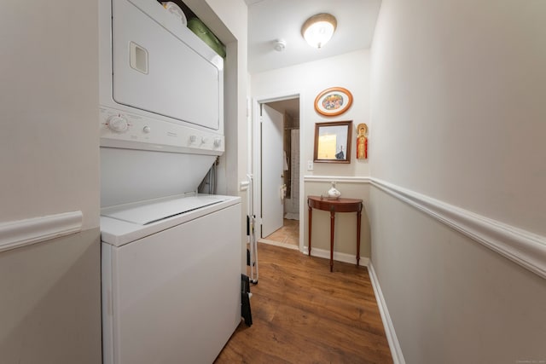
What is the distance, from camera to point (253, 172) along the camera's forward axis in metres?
2.64

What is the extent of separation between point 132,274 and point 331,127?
7.18 ft

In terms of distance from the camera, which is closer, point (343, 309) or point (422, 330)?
point (422, 330)

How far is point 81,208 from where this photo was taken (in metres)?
0.57

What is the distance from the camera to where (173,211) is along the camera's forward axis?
856mm

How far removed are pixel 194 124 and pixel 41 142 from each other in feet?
2.21

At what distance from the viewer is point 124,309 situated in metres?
0.60

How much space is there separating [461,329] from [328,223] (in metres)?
1.76

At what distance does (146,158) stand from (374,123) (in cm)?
195

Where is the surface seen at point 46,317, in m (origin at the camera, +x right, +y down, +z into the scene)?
(-0.61, 0.37, 0.51)

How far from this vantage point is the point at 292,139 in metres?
3.97

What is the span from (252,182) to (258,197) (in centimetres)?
26

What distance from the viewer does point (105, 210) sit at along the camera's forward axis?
2.87 feet

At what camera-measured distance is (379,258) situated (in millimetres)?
1628

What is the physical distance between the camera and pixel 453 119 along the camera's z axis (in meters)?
0.59

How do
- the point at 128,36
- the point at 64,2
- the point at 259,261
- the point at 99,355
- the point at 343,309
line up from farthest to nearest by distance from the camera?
1. the point at 259,261
2. the point at 343,309
3. the point at 128,36
4. the point at 99,355
5. the point at 64,2

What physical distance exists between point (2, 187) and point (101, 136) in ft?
0.99

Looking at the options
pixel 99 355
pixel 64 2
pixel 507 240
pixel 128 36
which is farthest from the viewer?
pixel 128 36

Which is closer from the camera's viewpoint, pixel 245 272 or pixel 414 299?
pixel 414 299

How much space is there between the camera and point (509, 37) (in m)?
0.40

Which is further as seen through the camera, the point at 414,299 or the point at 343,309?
the point at 343,309

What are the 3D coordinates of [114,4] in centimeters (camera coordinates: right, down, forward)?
(-60, -67, 72)

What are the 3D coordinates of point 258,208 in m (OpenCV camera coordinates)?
(-0.20, 0.38, 2.73)
